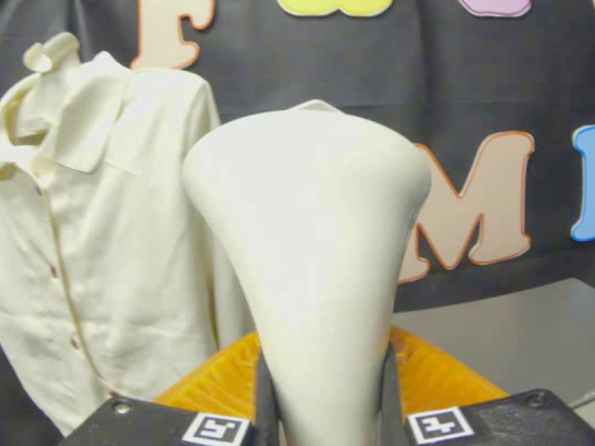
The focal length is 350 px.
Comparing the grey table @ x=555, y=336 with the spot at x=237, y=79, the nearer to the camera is the grey table @ x=555, y=336.
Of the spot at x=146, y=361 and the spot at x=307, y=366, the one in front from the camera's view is the spot at x=307, y=366.
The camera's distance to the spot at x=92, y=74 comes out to 11 in.
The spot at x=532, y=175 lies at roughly 23 in from the camera.
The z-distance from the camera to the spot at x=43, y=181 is 11 in.
